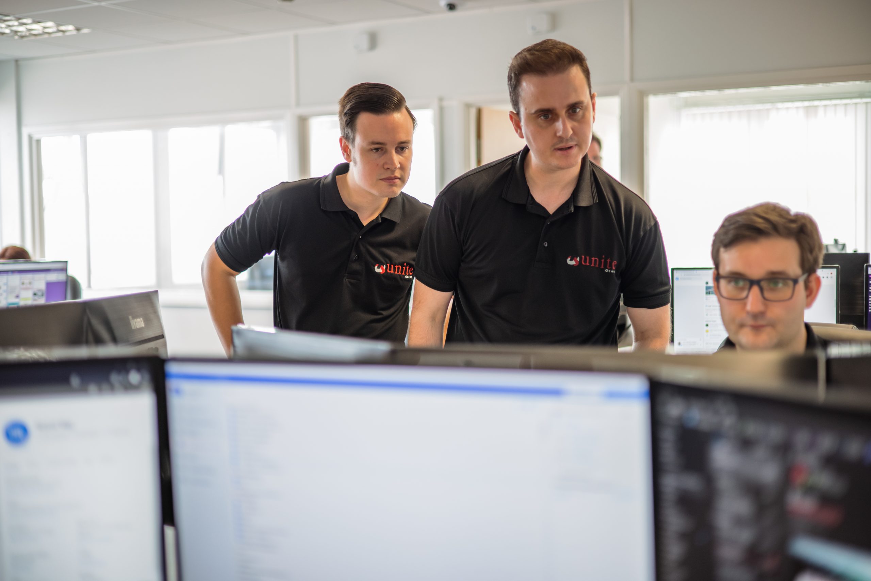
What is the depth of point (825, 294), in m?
3.25
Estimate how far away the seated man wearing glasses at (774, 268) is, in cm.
140.5
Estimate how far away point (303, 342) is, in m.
1.04
